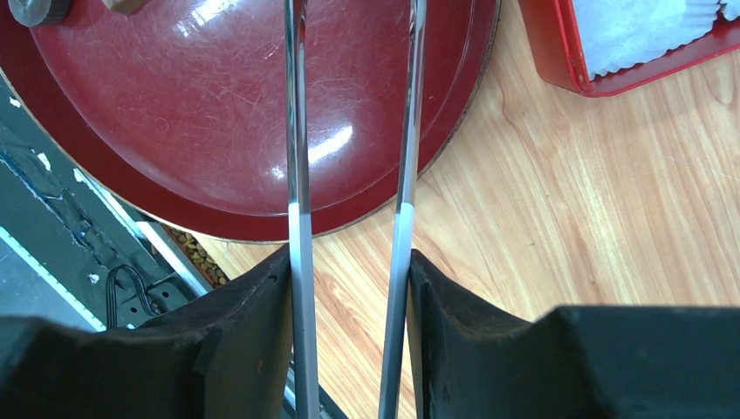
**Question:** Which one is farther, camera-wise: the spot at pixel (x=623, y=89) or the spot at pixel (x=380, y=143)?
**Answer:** spot at pixel (x=380, y=143)

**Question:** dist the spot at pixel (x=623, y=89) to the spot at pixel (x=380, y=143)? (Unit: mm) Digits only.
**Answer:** 135

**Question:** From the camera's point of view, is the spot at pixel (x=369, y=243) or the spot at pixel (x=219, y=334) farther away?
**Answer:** spot at pixel (x=369, y=243)

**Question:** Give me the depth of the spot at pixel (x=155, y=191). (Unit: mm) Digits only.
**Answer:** 272

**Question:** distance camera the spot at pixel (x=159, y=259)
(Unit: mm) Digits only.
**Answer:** 315

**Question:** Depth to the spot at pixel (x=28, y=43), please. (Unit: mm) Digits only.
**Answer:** 239

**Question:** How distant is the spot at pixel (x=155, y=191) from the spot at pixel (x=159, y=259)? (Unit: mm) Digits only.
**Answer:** 73

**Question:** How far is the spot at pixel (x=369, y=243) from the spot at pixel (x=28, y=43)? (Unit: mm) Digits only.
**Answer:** 261

